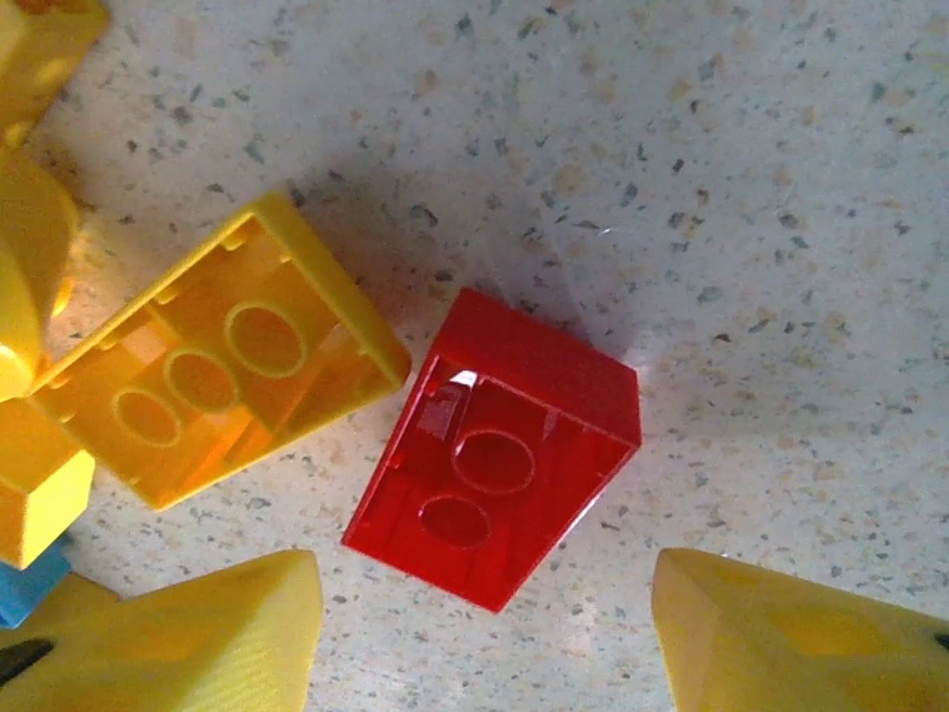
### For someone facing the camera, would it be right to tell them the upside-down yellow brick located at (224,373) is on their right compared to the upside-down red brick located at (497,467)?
yes

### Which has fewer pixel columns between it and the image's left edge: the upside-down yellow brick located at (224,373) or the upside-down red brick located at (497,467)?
the upside-down yellow brick

